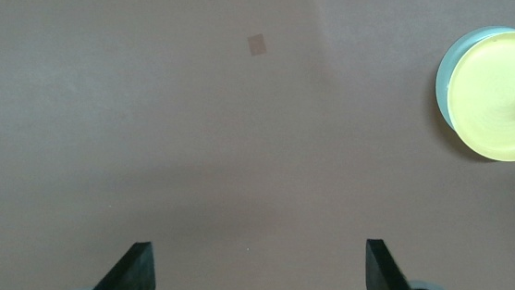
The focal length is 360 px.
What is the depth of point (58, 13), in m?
0.547
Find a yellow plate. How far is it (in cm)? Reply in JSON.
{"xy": [512, 81], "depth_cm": 52.5}
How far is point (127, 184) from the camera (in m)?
0.559
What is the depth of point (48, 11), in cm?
54.8
